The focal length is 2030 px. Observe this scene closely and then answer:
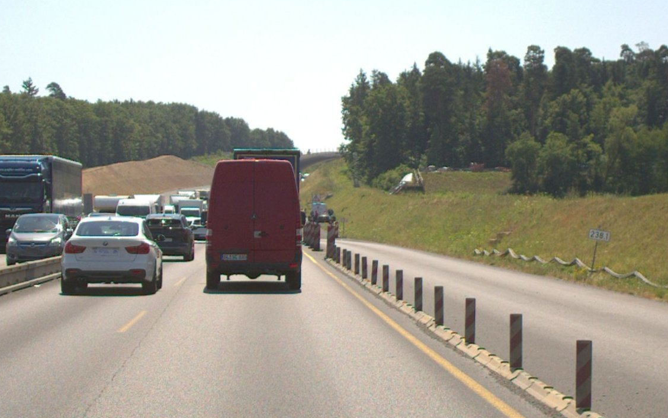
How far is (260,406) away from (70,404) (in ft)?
5.00

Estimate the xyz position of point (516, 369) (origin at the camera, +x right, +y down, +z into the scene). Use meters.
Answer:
(1.79, 1.56, 19.92)

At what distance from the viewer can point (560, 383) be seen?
1869 centimetres

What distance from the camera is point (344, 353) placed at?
22.4 m

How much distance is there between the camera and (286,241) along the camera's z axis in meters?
40.0

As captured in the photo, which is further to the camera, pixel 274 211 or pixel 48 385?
pixel 274 211

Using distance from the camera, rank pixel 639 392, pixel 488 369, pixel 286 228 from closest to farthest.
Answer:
pixel 639 392 → pixel 488 369 → pixel 286 228

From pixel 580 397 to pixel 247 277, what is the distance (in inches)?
990

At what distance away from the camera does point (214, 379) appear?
18.9 metres

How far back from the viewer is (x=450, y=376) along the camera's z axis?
19419mm

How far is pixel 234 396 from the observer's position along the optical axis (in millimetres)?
16996

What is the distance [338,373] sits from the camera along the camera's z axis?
19.7 meters

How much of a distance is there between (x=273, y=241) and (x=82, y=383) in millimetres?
21900

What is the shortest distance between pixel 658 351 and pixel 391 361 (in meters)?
4.05

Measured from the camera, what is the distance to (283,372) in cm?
1969

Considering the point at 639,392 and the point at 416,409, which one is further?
the point at 639,392

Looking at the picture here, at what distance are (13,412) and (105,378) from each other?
3.19 metres

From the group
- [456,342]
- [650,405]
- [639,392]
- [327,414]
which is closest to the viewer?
[327,414]

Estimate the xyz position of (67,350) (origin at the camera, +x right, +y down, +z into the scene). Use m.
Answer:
(-2.97, 1.57, 22.55)

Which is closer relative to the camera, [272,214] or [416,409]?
[416,409]

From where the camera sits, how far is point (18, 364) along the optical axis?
20.5 m

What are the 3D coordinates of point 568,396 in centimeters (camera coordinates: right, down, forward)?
(190, 152, 1651)

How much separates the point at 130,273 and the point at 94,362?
17.1 metres
